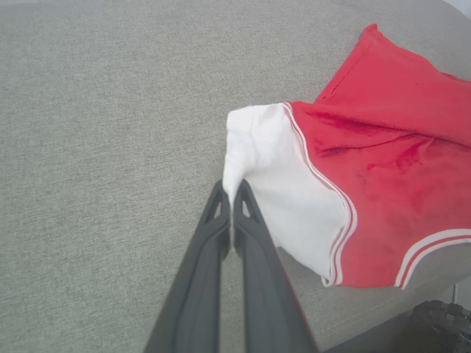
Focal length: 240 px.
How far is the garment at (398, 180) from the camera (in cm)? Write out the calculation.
Real size: about 21.8 cm
Endpoints: (334, 77), (440, 247)
Size in the image = sqrt((440 - 334)^2 + (247 - 77)^2) = 200 px
Distance from the camera = focal length * real size / size in the image = 240 * 21.8 / 200 = 26.2 cm
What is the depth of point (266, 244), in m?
0.070
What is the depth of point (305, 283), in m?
0.208
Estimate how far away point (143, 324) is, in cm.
17.8
